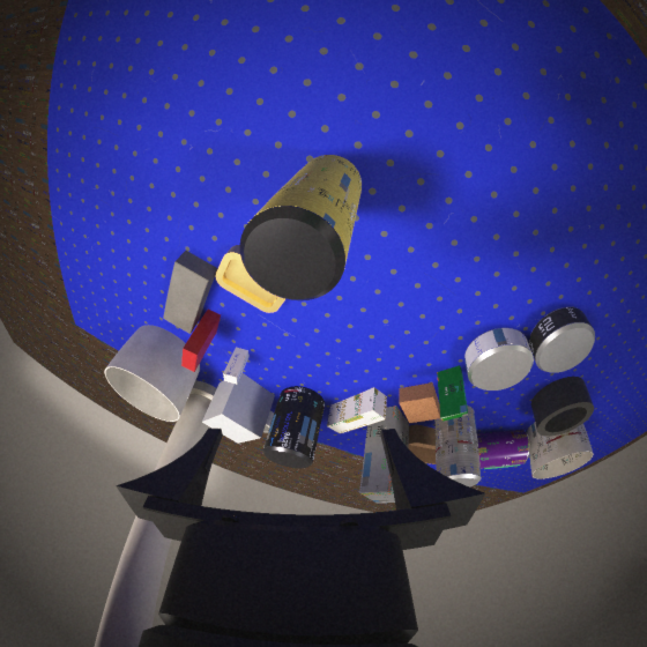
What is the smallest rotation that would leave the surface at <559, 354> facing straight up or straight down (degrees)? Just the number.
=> 0
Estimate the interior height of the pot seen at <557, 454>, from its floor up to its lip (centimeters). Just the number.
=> 8.5
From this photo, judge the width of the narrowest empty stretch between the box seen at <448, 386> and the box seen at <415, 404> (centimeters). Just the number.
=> 1.7
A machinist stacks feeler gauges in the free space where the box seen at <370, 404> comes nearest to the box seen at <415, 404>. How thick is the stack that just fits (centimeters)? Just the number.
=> 2.4
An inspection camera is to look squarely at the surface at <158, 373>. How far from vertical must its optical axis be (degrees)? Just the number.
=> 88
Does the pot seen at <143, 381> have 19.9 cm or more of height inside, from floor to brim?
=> No.
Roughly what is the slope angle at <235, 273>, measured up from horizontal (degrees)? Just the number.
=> 0
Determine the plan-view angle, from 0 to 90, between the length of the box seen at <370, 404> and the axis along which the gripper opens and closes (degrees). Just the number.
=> 47
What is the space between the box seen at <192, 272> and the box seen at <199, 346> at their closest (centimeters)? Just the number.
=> 0.7
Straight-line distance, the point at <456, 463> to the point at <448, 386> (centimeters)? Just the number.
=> 11.3
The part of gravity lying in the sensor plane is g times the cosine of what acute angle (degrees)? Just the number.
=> 46
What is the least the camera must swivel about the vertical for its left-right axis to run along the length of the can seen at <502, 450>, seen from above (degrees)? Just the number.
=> 12
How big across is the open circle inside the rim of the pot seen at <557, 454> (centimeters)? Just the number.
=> 12.2
